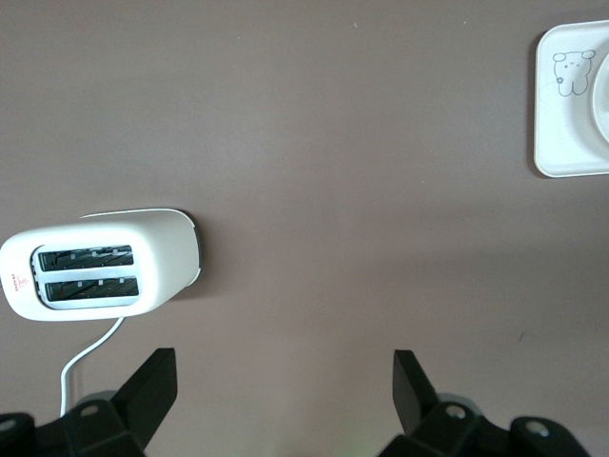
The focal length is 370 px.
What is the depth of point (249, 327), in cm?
64.6
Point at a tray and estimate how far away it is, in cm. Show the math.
Location: (560, 157)
Endpoints: (570, 24), (570, 176)
Apparent size = 176 − 24 = 152 px
Real size ≈ 22.3 cm
Distance from the camera = focal length × real size / apparent size = 370 × 22.3 / 152 = 54.3 cm
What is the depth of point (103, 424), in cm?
10.1
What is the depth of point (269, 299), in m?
0.636
